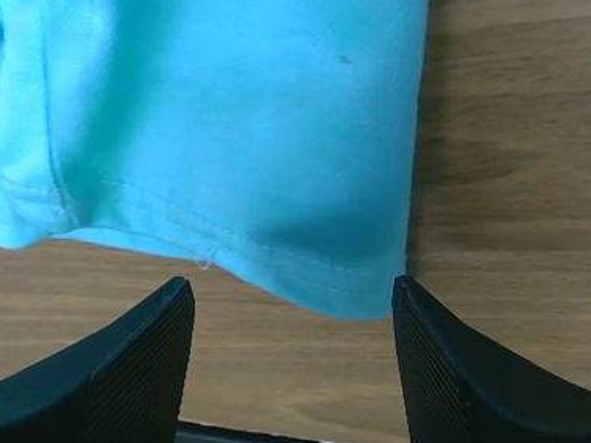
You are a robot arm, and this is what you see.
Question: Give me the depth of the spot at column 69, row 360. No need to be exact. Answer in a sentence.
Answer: The estimated depth of the spot at column 69, row 360 from the camera is 10 centimeters.

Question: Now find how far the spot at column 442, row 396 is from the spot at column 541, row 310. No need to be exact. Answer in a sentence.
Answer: As the crow flies, the spot at column 541, row 310 to the spot at column 442, row 396 is 8 centimeters.

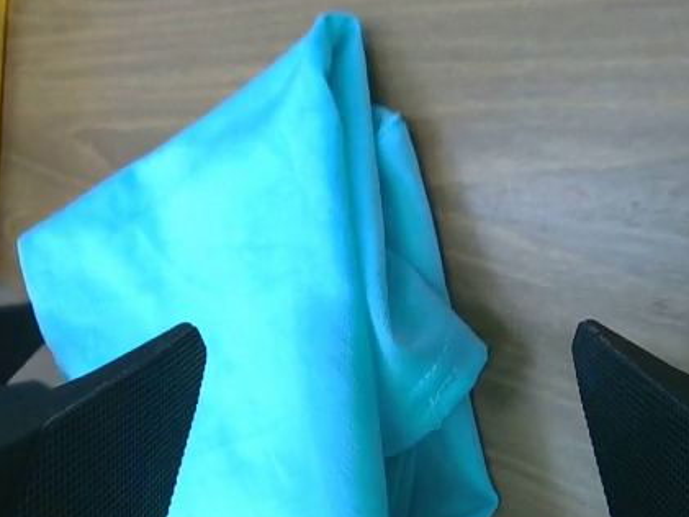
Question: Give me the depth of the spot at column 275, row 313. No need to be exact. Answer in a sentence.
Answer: The estimated depth of the spot at column 275, row 313 from the camera is 22 centimeters.

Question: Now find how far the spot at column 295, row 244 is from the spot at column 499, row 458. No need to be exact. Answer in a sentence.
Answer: As the crow flies, the spot at column 499, row 458 to the spot at column 295, row 244 is 10 centimeters.

